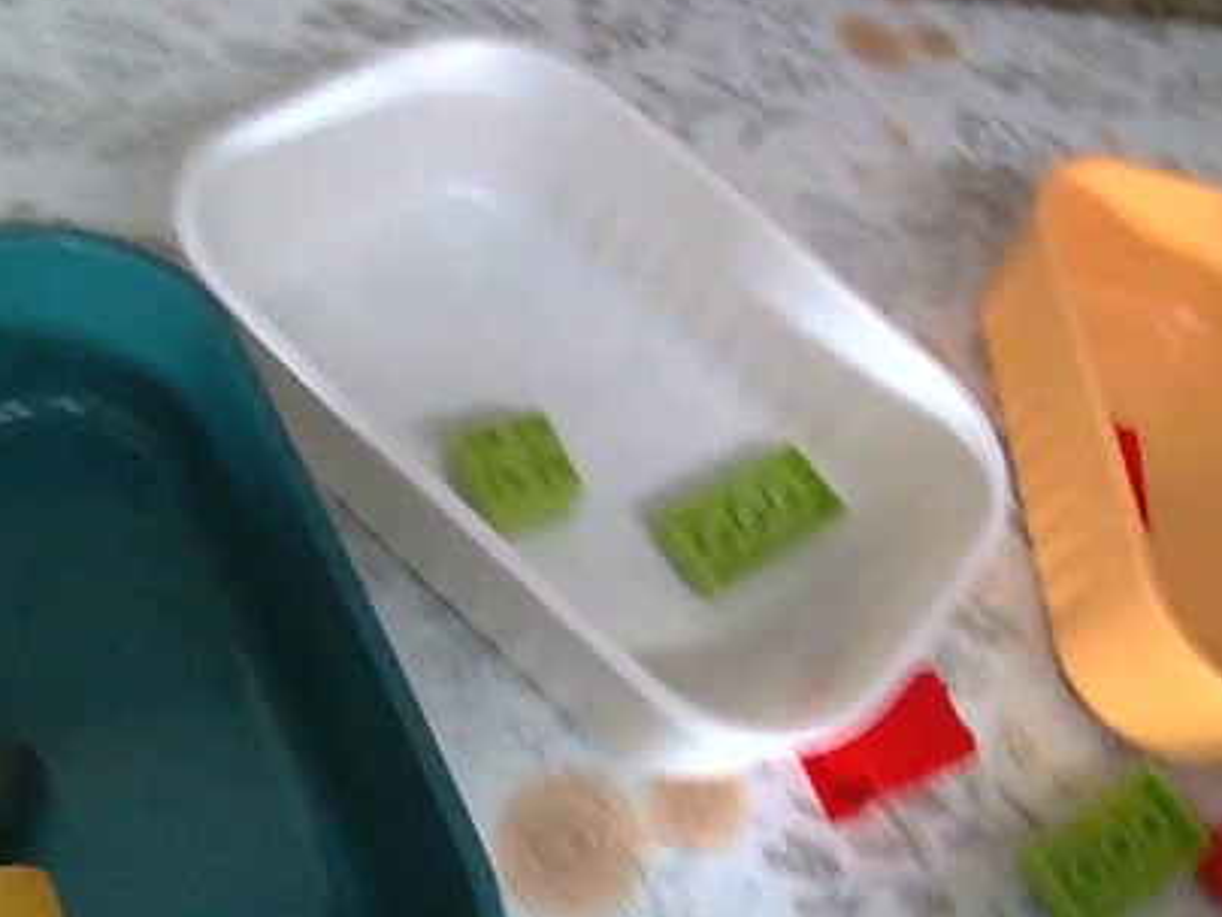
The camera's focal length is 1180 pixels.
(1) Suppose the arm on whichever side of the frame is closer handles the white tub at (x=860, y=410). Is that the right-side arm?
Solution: yes
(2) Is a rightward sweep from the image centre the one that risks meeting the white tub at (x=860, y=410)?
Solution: yes
